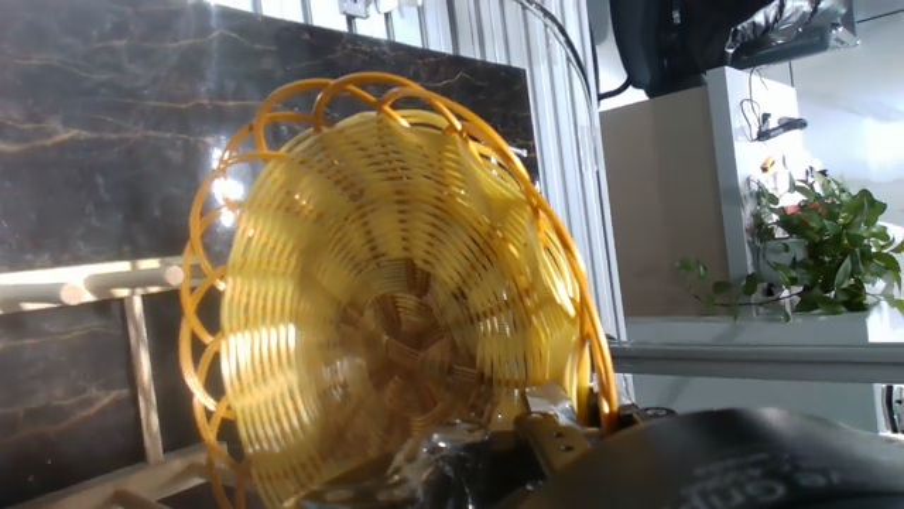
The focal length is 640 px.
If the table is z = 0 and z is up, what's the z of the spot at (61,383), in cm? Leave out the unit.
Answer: 0.0
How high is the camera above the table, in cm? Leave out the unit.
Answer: 38.4
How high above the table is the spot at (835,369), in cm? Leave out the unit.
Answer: 27.9
